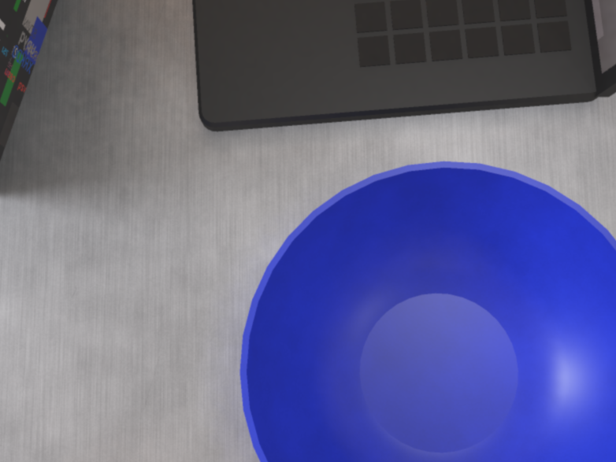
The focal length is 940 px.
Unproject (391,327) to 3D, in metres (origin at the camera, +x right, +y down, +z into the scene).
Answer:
(0.042, 0.049, 0.479)

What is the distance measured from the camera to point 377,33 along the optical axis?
0.498 metres

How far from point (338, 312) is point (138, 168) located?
13.2cm

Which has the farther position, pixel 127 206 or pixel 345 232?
pixel 127 206

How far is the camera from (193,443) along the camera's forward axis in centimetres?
47.6

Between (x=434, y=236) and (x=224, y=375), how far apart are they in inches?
5.03

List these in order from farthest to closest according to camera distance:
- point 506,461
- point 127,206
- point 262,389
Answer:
point 127,206
point 506,461
point 262,389

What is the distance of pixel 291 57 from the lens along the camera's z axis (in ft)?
1.631

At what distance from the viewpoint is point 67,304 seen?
490 mm

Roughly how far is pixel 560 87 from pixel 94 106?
0.248 m

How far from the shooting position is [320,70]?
496 millimetres

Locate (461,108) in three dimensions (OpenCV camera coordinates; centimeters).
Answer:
(8.0, -6.4, 49.3)

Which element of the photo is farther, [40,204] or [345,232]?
[40,204]

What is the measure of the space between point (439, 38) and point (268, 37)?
9.0cm

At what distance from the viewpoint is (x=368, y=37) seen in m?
0.497

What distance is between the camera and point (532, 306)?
47.2 cm

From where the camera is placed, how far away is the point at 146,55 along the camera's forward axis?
0.512m
